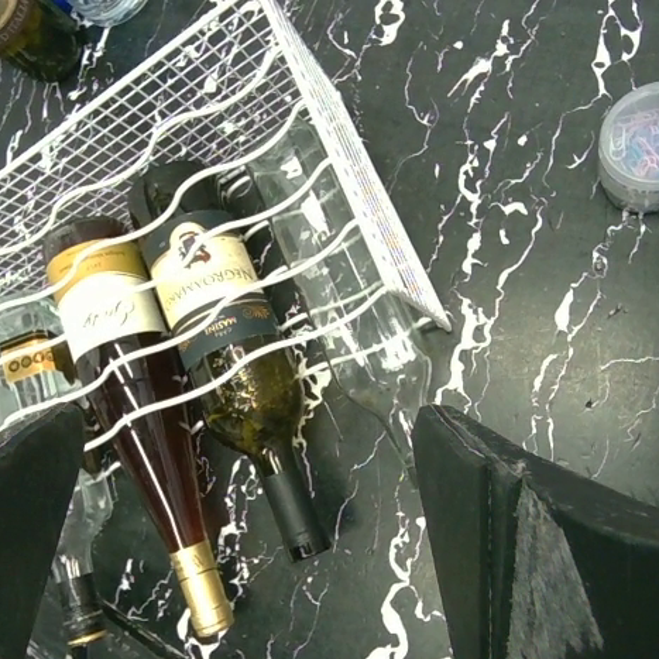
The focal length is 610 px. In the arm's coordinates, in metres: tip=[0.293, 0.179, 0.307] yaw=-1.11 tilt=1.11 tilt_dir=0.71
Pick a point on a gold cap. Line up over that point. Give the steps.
Gold cap: pixel (194, 563)
Spot straight below the gripper: (458, 440)
Gap right in the image ≈ -0.181 m
Gap up in the image ≈ -0.084 m
Image right, in the arm's axes = (cos(yaw), sin(yaw)) = (cos(-1.11), sin(-1.11)) = (0.445, -0.896)
Image up, in the arm's axes = (-sin(yaw), cos(yaw)) = (0.896, 0.445)
Move = gap right × image right + gap up × image up = -0.181 × (0.445, -0.896) + (-0.084) × (0.896, 0.445) = (-0.156, 0.125) m
Goal = tip + move = (0.293, 0.179) + (-0.156, 0.125) = (0.137, 0.304) m
Length of the move = √((-0.156)² + 0.125²) = 0.200 m
Already lined up (within 0.02 m)? 0.200 ≥ 0.02, so no
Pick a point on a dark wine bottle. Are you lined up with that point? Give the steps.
Dark wine bottle: pixel (251, 408)
Spot straight below the gripper: (458, 440)
Gap right in the image ≈ -0.120 m
Gap up in the image ≈ 0.022 m
Image right, in the arm's axes = (cos(yaw), sin(yaw)) = (cos(-1.11), sin(-1.11)) = (0.445, -0.896)
Image up, in the arm's axes = (-sin(yaw), cos(yaw)) = (0.896, 0.445)
Move = gap right × image right + gap up × image up = -0.120 × (0.445, -0.896) + 0.022 × (0.896, 0.445) = (-0.034, 0.117) m
Goal = tip + move = (0.293, 0.179) + (-0.034, 0.117) = (0.259, 0.296) m
Length of the move = √((-0.034)² + 0.117²) = 0.122 m
Lined up (within 0.02 m)? 0.122 ≥ 0.02, so no
